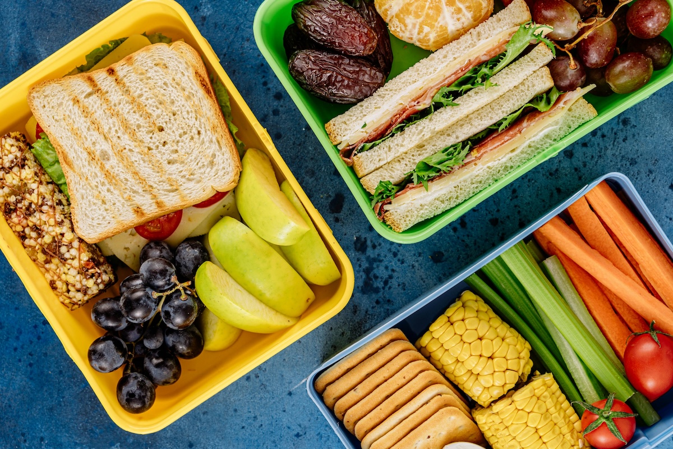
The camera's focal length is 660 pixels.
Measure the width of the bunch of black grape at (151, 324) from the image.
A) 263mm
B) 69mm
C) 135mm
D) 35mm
B

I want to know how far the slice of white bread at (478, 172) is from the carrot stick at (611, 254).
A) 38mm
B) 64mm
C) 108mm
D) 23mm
C

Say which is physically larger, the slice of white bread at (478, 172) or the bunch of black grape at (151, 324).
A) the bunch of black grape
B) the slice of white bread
B

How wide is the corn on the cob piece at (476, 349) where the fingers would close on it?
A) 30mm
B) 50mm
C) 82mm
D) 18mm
B

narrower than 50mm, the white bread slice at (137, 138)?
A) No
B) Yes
A

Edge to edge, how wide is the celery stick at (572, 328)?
14mm.

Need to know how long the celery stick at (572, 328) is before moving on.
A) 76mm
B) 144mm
B

